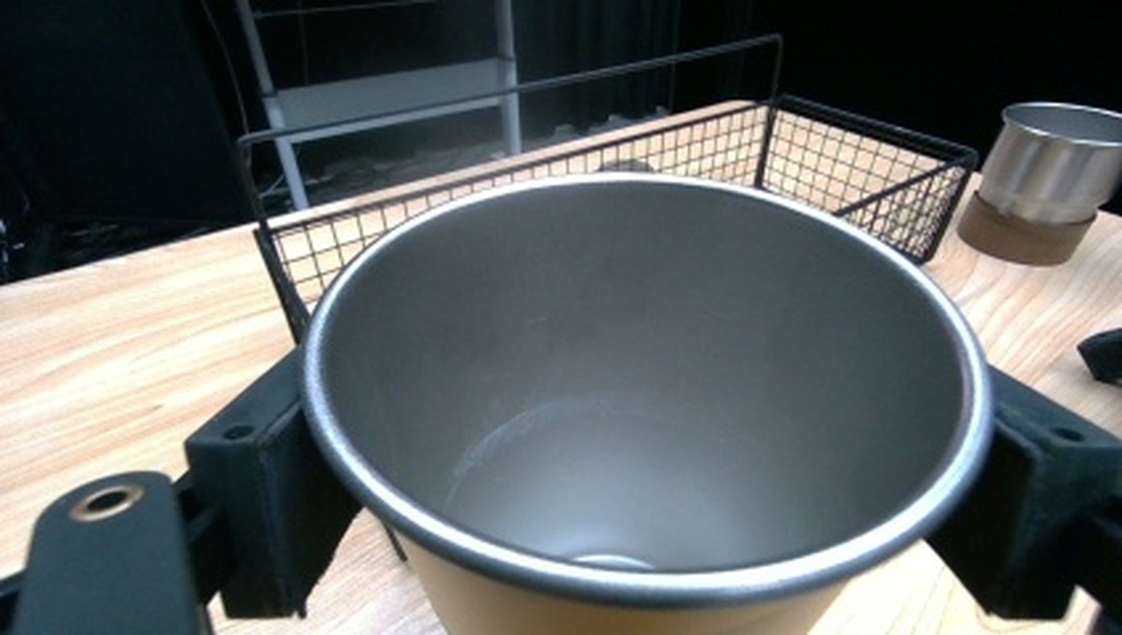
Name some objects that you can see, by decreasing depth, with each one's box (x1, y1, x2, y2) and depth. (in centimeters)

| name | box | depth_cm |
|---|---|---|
| gray metal shelf | [238, 0, 521, 209] | 165.0 |
| black wire basket | [257, 95, 976, 341] | 29.8 |
| silver metal cup | [304, 175, 990, 635] | 13.9 |

